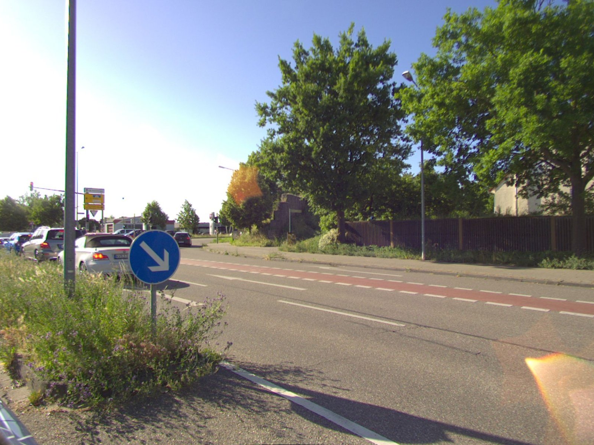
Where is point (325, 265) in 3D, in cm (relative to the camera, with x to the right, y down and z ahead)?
(137, 199, 1772)

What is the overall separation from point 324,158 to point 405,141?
5.29 m

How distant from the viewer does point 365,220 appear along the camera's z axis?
25.0m

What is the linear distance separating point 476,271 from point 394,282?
4.28 metres

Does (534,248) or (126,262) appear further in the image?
(534,248)

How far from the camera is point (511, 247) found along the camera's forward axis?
58.8ft

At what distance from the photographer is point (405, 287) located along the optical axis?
10.5 metres

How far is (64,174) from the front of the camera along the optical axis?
512cm

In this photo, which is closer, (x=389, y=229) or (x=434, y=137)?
(x=434, y=137)

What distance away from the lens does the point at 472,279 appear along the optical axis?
40.5 ft

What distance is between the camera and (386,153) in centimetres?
2482

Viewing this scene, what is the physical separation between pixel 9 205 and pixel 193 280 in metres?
85.1

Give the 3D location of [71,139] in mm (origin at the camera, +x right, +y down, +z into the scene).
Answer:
(-3160, -1129, 5107)

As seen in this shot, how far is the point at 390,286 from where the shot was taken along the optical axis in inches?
417

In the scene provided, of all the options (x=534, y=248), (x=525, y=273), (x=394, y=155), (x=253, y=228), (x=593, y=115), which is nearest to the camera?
(x=593, y=115)

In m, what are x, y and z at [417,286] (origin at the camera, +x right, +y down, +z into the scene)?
(3.36, 1.74, 10.38)

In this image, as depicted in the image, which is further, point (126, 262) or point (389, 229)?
point (389, 229)

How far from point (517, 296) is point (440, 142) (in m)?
8.40

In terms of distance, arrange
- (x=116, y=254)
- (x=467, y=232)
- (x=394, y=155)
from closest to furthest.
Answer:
(x=116, y=254), (x=467, y=232), (x=394, y=155)

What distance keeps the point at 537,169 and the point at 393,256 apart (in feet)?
28.4

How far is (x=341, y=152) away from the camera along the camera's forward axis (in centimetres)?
1990

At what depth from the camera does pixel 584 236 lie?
15128 mm

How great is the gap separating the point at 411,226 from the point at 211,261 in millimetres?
11385
